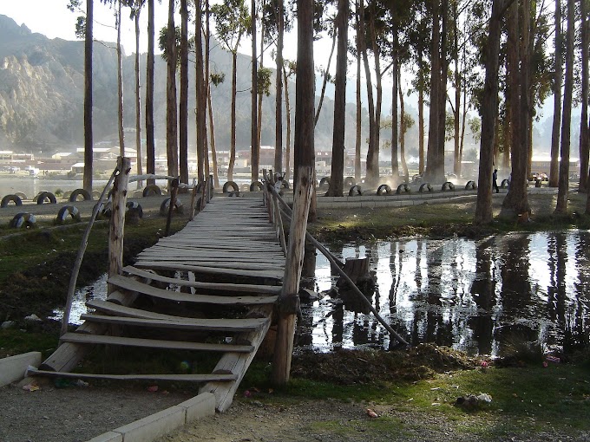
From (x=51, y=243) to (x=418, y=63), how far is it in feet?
112

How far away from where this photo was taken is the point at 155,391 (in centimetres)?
512

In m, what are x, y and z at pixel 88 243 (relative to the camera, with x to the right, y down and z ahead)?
(-4.02, 0.43, 12.70)

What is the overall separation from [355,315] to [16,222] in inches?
302

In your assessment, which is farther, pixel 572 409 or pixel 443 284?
pixel 443 284

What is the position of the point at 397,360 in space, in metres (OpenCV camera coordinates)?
(1.07, 1.45, 6.75)

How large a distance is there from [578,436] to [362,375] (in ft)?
7.03

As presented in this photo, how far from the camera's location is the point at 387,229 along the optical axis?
1805 centimetres

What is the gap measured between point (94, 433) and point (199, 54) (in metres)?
27.7

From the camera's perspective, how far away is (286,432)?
175 inches

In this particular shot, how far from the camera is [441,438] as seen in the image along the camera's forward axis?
4496 mm

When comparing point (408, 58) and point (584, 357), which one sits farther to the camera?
point (408, 58)

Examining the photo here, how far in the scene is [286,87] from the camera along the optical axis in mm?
43625

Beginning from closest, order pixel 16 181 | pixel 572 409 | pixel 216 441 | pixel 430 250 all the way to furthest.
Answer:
pixel 216 441, pixel 572 409, pixel 430 250, pixel 16 181

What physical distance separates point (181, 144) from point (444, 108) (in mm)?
15714

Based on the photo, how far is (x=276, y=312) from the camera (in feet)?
20.8

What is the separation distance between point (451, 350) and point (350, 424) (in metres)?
2.86

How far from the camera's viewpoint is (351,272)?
10930 mm

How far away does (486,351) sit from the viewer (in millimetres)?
7586

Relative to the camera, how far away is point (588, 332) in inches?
325

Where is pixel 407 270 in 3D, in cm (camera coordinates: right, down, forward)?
(223, 99, 1291)

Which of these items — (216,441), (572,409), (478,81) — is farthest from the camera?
(478,81)

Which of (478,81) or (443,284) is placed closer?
(443,284)
